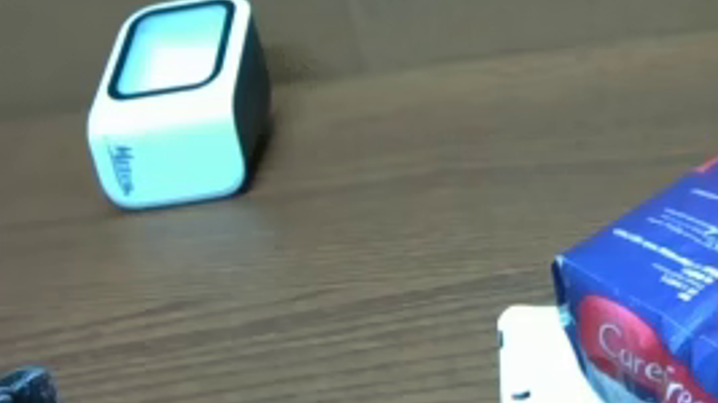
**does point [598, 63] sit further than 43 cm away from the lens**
Yes

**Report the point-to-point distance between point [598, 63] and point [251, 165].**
About 24.1 cm

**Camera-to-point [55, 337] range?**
About 46.2 cm

